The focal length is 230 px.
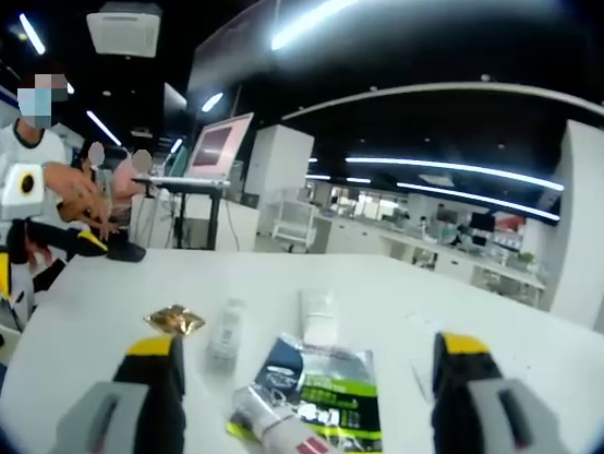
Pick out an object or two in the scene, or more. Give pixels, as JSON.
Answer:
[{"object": "red-labelled tube", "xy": [286, 435]}]

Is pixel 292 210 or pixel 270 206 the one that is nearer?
pixel 292 210

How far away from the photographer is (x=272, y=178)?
16.127 ft

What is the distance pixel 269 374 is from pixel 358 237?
109.37 inches

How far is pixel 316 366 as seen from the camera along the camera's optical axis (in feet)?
0.688

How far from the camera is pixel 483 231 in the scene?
379.1 cm

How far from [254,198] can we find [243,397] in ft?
16.396

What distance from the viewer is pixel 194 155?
856 mm

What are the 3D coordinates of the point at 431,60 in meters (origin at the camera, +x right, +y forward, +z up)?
(1.417, 1.736, 1.884)

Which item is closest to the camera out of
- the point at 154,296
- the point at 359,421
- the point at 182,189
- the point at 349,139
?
the point at 359,421

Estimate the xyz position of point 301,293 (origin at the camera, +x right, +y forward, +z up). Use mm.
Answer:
(-1, 419, -124)

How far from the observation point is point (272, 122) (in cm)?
505.0

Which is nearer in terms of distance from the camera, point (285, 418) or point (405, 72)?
point (285, 418)

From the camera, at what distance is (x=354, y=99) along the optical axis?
321.4cm

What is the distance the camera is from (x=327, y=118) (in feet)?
14.157

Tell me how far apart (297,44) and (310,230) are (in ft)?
8.320

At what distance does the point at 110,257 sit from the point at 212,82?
0.744 meters

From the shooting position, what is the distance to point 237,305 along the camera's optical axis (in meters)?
0.271
